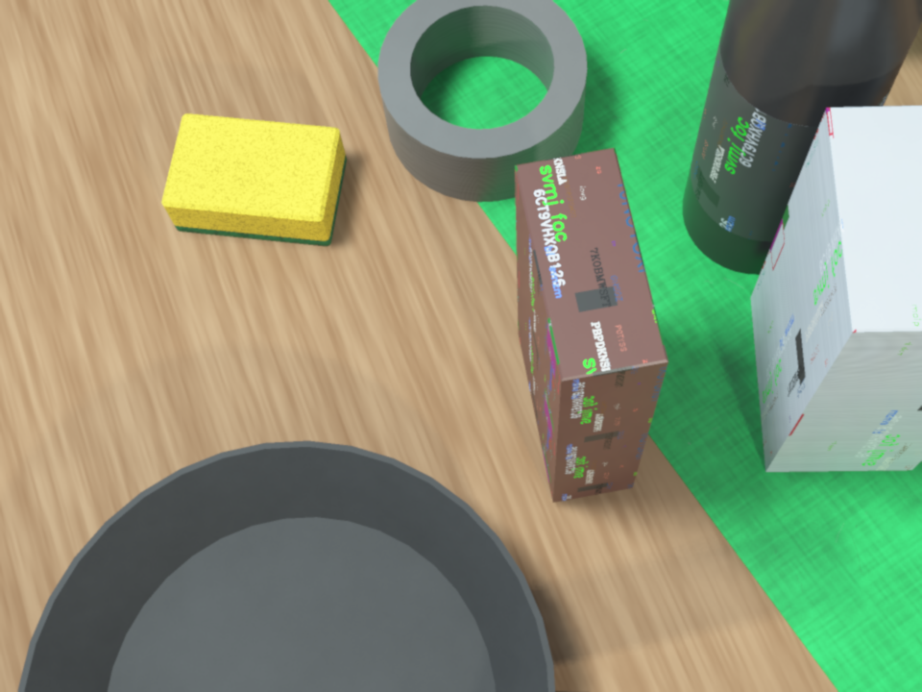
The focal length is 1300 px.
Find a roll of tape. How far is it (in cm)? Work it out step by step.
Position in the image: (469, 37)
Endpoints: (382, 100), (584, 100)
Span in the image = 584 - 382 = 202 px
Actual span ≈ 10.5 cm
Distance = focal length × actual span / span in the image = 1300 × 10.5 / 202 = 67.6 cm
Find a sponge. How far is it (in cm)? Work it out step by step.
Position in the image: (255, 180)
Endpoints: (169, 170), (341, 188)
Span in the image = √((341 - 169)² + (188 - 170)²) = 173 px
Actual span ≈ 9.1 cm
Distance = focal length × actual span / span in the image = 1300 × 9.1 / 173 = 68.4 cm
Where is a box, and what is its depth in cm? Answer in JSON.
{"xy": [846, 301], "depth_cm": 48.0}
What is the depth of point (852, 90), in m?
0.521
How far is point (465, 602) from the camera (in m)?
0.626
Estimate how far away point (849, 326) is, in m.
0.477
